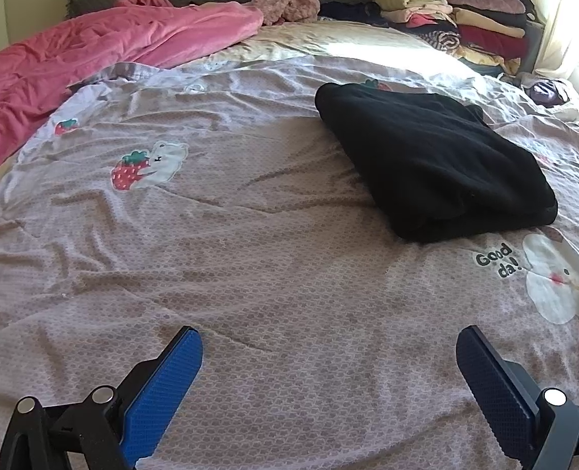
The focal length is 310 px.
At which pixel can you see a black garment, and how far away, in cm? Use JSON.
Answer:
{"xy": [435, 165], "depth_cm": 21.8}

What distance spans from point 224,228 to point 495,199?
223 mm

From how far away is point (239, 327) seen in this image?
18.2cm

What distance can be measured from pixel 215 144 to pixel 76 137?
270 mm

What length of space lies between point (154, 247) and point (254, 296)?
9.6 cm

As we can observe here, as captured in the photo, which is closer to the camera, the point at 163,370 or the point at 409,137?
the point at 163,370

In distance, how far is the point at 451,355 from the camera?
16.2 centimetres

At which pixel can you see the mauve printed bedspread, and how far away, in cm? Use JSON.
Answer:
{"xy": [252, 277], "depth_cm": 21.1}

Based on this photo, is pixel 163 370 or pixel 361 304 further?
pixel 361 304

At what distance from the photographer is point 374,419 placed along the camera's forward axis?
0.142 metres

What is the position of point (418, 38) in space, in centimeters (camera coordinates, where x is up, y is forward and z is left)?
(107.3, 134.5, -65.5)

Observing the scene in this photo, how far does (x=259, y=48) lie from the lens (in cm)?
84.7

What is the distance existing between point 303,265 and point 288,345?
0.062 meters

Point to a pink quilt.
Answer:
(37, 88)

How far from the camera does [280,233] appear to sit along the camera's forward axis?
243 mm

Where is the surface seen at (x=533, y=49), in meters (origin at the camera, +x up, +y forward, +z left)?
(1.164, 1.211, -1.420)

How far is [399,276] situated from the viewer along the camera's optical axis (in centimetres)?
20.5

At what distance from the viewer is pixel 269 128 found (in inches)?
14.62

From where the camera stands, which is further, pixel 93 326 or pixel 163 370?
pixel 93 326

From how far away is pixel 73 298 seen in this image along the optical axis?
19.2cm
